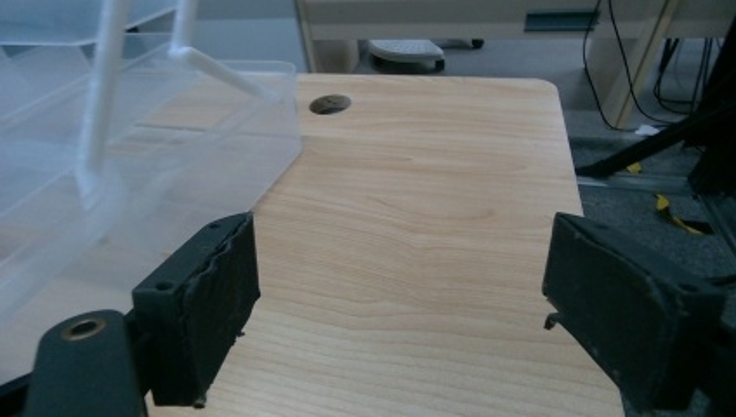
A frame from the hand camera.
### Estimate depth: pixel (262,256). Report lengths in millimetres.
266 mm

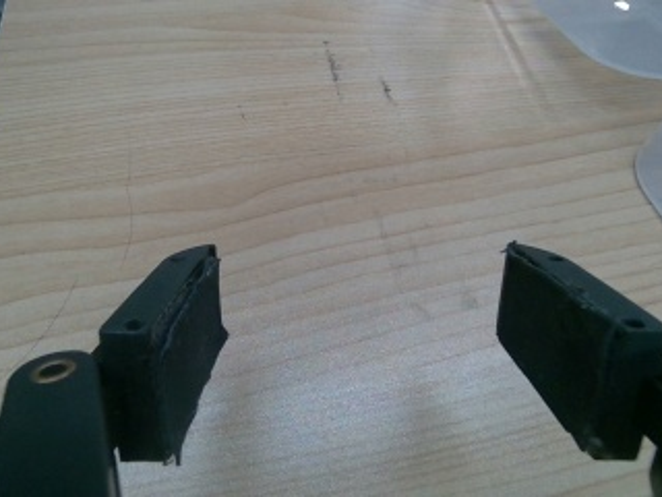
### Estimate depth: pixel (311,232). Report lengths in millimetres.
152 mm

